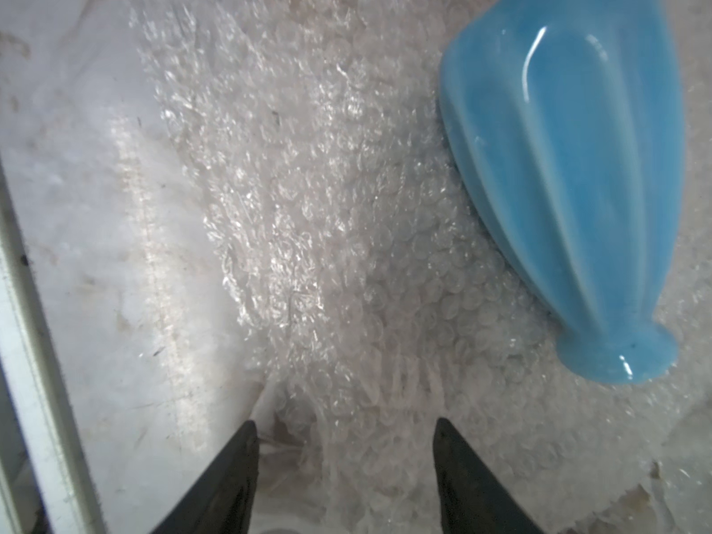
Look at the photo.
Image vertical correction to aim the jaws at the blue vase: up
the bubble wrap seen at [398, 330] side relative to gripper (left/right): right
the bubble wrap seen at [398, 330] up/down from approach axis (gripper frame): up by 1 cm
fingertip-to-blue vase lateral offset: right by 6 cm
